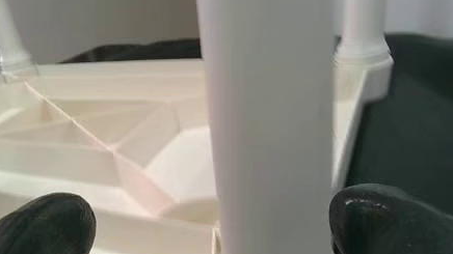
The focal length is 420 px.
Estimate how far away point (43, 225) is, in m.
0.08
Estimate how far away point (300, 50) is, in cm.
10.8
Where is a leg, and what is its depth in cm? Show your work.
Pixel: (268, 129)
Edge pixels: (214, 172), (330, 166)
Span in the image = √((330 - 214)² + (172 - 166)²) = 116 px
Actual span ≈ 3.4 cm
Distance from the camera = focal length × actual span / span in the image = 420 × 3.4 / 116 = 12.3 cm
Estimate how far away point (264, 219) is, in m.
0.13
